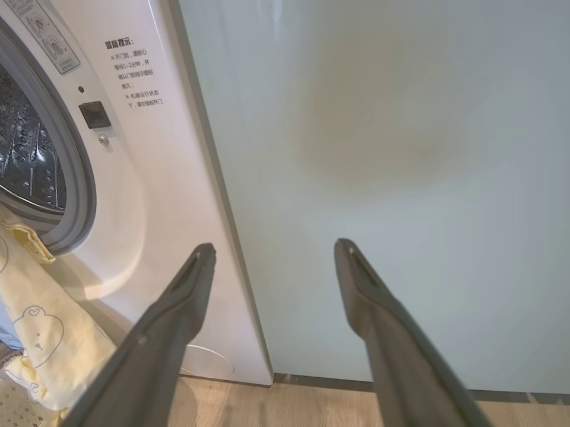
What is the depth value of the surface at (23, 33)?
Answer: The depth is 21.6 cm.
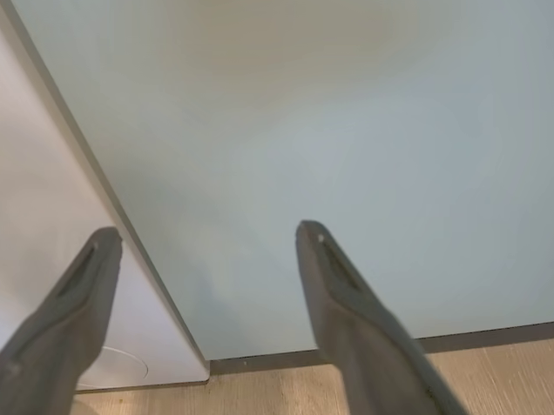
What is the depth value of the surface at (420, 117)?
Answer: The depth is 24.9 cm.
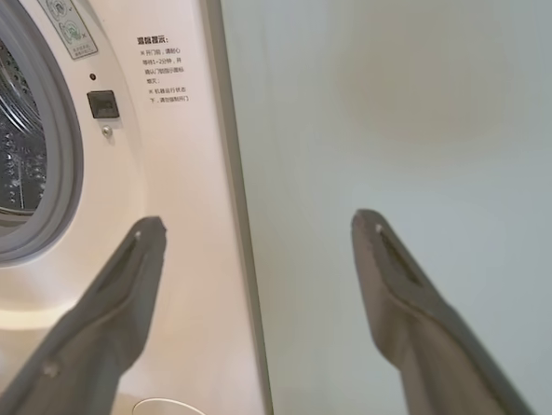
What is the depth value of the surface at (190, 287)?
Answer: The depth is 42.2 cm.
